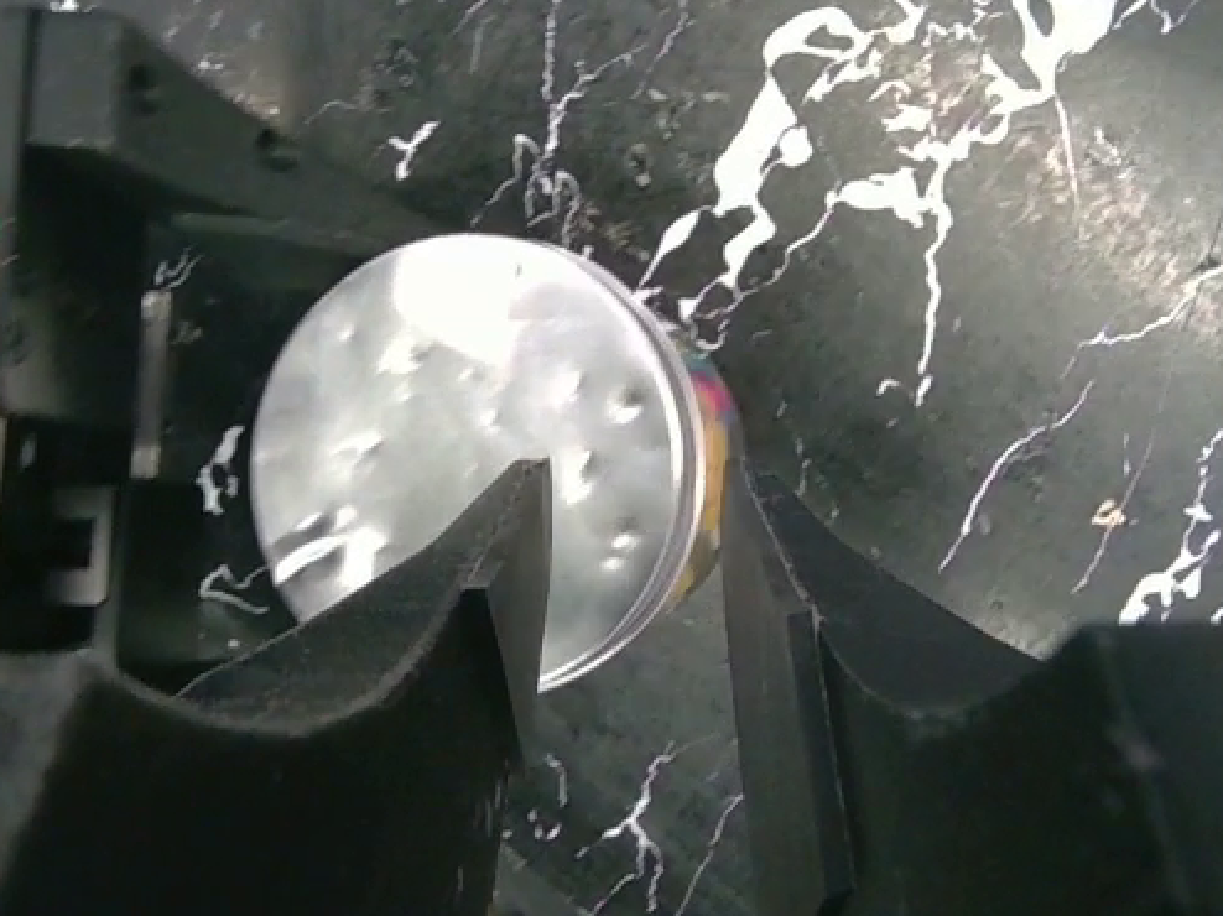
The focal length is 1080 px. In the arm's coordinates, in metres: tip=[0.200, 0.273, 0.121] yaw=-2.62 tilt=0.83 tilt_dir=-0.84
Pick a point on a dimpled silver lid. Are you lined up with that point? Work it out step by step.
Dimpled silver lid: pixel (474, 357)
Spot straight below the gripper: (674, 444)
Error right in the image ≈ -0.035 m
Error up in the image ≈ 0.015 m
Image right, in the arm's axes = (cos(yaw), sin(yaw)) = (cos(-2.62), sin(-2.62)) = (-0.867, -0.498)
Image up, in the arm's axes = (-sin(yaw), cos(yaw)) = (0.498, -0.867)
Move = error right × image right + error up × image up = -0.035 × (-0.867, -0.498) + 0.015 × (0.498, -0.867) = (0.038, 0.004) m
Target = tip + move = (0.200, 0.273) + (0.038, 0.004) = (0.238, 0.277) m
Length of the move = √(0.038² + 0.004²) = 0.038 m
Lined up (within 0.02 m)? 0.038 ≥ 0.02, so no
